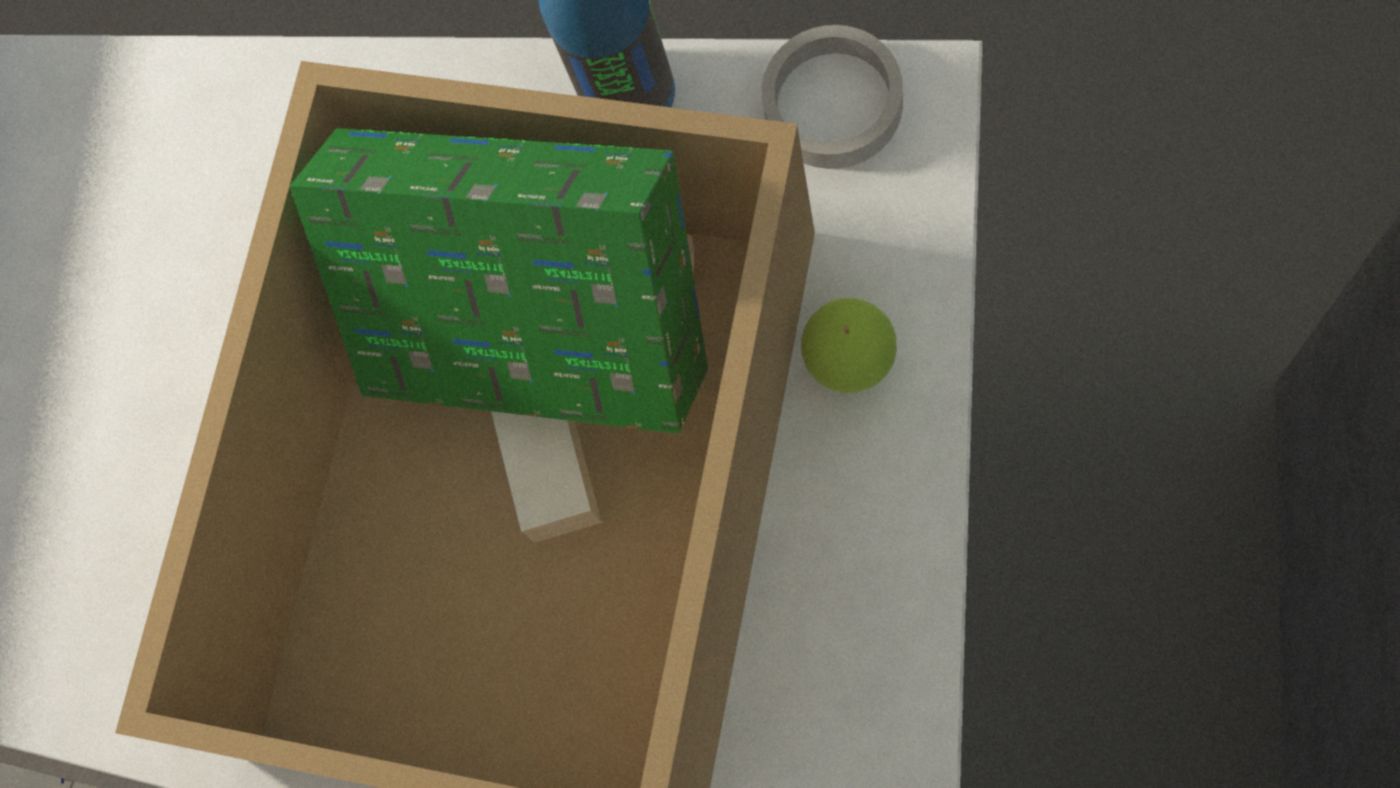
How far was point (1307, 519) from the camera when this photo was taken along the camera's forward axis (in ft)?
5.557

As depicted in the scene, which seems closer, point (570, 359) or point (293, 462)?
point (570, 359)

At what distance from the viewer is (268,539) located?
40.45 inches

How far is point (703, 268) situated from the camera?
1112 mm

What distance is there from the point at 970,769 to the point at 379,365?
1.009 meters

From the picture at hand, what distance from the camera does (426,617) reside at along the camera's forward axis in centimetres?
107.1

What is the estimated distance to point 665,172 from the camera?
919 mm

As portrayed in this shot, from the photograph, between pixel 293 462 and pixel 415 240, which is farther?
pixel 293 462

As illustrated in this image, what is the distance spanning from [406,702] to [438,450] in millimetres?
163

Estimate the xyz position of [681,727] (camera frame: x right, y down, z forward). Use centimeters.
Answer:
(-1.0, 17.3, 87.3)

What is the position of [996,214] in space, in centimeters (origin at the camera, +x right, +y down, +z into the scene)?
(34.8, -21.0, 197.4)

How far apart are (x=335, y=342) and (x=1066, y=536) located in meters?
1.026

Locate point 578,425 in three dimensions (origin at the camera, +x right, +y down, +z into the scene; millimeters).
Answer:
(-79, 20, 1093)

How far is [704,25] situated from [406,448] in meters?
1.119

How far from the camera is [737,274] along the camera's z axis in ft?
3.633

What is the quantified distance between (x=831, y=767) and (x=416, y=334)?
36.1 centimetres

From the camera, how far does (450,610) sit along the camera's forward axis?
107.0 centimetres

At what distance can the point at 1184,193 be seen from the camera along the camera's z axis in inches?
76.84

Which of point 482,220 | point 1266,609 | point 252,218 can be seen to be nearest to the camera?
point 482,220

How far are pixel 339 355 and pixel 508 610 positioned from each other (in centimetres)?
19.9

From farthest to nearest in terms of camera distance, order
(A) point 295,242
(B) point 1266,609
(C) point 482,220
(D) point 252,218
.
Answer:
(B) point 1266,609, (D) point 252,218, (A) point 295,242, (C) point 482,220

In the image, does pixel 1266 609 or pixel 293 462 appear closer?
pixel 293 462

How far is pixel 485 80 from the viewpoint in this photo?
117.3 cm
